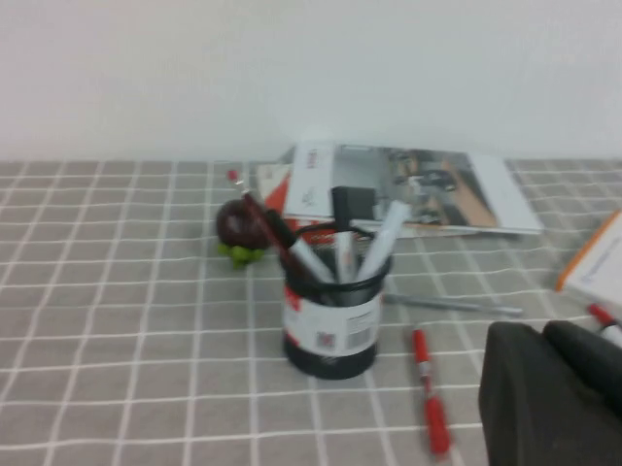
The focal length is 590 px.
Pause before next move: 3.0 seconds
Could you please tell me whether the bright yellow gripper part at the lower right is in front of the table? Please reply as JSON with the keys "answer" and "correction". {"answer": "yes", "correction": "The gripper part at the lower right is black, not bright yellow."}
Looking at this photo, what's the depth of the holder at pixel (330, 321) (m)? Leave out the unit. 0.454
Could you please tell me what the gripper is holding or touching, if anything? The gripper does not appear to be holding or touching anything.
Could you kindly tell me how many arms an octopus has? An octopus has eight arms.
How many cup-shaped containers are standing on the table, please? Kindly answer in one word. One
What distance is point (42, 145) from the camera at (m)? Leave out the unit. 0.808
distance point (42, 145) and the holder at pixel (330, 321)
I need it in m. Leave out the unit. 0.553
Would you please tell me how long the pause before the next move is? The pause before the next move is 3.0 seconds.
